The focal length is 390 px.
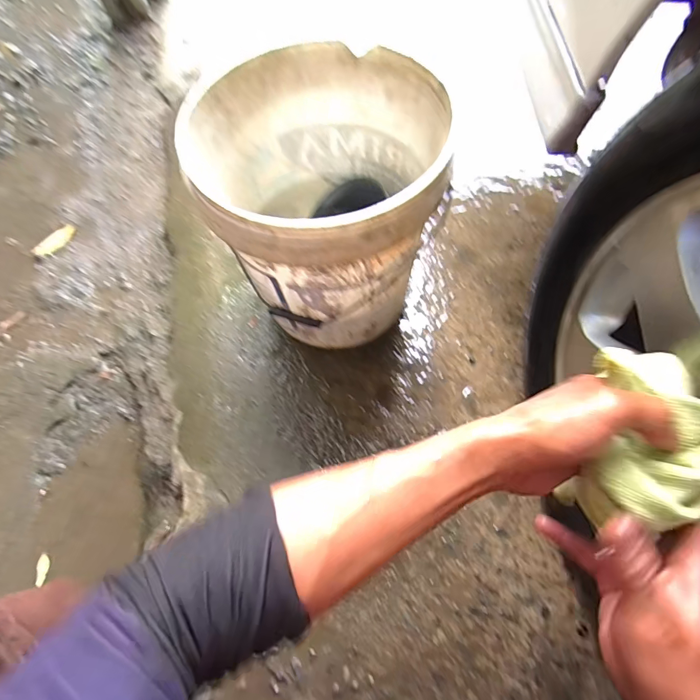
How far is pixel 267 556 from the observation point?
20.9 centimetres

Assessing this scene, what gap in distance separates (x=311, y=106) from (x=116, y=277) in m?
0.600

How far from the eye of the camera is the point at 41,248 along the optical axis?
0.912 m

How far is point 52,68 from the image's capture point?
118.0cm

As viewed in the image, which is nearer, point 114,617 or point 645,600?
point 114,617

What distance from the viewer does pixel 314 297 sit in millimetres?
485

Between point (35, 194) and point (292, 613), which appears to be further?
point (35, 194)

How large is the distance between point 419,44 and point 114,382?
1203 millimetres

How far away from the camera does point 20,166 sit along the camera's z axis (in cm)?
103.3

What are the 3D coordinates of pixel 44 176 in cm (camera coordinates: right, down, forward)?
(-80.9, -45.9, 101.9)

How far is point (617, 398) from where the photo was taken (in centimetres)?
23.3

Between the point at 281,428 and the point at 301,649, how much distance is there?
287 millimetres

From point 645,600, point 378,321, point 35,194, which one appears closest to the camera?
point 645,600

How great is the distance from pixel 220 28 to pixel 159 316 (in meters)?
0.929

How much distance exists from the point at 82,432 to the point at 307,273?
652 mm

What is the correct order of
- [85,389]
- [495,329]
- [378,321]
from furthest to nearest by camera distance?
1. [85,389]
2. [495,329]
3. [378,321]

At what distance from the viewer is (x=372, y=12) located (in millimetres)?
1148

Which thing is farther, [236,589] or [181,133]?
[181,133]

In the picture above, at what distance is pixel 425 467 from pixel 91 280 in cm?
92.1

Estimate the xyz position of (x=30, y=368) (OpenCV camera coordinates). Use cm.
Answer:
(-66.4, 3.9, 79.8)

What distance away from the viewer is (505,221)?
76.2cm

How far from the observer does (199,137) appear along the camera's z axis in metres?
0.448

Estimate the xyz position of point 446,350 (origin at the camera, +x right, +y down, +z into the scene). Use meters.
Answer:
(0.164, 0.000, 0.655)
